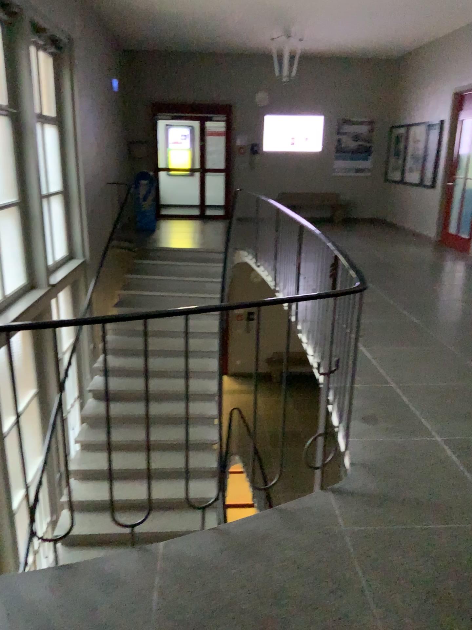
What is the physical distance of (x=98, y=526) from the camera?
6.36 ft

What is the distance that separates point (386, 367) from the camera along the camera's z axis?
3.71m

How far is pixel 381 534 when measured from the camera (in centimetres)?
206

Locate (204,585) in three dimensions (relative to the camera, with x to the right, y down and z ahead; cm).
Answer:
(-11, 95, 179)

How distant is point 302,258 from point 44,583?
3059 millimetres

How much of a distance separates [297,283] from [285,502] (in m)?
2.33

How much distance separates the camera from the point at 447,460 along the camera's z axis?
257 centimetres

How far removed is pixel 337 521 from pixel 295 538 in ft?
0.68

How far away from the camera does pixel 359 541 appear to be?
202 centimetres

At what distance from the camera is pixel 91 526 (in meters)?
1.94

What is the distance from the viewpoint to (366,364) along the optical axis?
3.74 meters

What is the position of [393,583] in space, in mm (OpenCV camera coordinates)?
(551, 957, 1822)

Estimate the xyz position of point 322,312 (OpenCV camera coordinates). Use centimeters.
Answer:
(70, 4, 419)

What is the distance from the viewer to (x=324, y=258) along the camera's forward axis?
409cm

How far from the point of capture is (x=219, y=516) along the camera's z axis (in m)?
2.13

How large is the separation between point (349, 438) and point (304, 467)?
44 centimetres
